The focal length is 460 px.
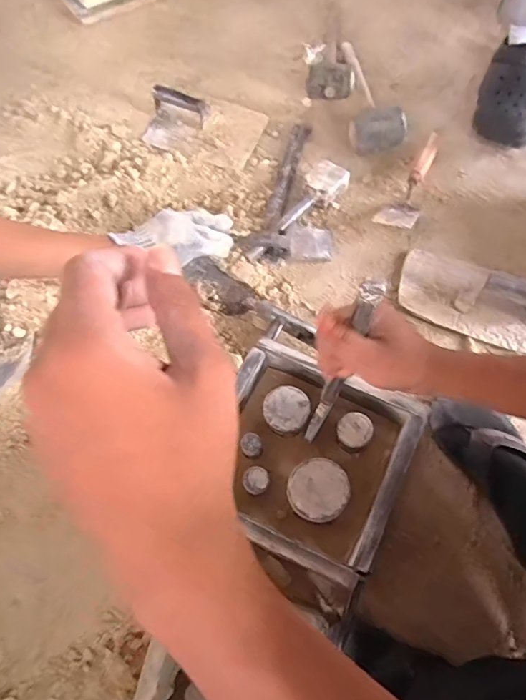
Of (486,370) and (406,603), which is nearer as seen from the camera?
(486,370)

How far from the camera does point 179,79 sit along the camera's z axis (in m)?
0.976

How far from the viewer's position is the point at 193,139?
3.023 ft

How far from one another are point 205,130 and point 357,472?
2.323ft

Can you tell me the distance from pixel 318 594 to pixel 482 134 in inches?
34.20

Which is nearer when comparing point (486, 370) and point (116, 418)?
point (116, 418)

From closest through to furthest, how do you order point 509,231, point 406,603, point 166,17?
point 406,603 < point 509,231 < point 166,17

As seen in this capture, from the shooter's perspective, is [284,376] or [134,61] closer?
[284,376]

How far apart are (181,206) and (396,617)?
2.448 feet

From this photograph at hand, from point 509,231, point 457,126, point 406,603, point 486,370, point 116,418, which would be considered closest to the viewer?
point 116,418

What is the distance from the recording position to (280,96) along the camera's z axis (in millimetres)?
980

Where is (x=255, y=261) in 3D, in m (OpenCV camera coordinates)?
(-0.010, -0.145, 0.794)

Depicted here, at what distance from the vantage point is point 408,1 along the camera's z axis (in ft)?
3.453

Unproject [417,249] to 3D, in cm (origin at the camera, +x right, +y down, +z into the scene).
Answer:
(26.6, -16.9, 79.8)

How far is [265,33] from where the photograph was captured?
1.024m

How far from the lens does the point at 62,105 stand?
934 millimetres

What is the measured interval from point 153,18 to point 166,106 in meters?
0.272

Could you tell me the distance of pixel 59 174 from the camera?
88.1 cm

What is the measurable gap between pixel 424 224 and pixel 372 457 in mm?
466

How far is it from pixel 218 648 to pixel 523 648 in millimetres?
611

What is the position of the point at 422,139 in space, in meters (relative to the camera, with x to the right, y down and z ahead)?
(0.310, -0.402, 0.918)

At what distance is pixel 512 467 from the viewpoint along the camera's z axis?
1.948 feet

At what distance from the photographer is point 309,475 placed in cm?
54.3
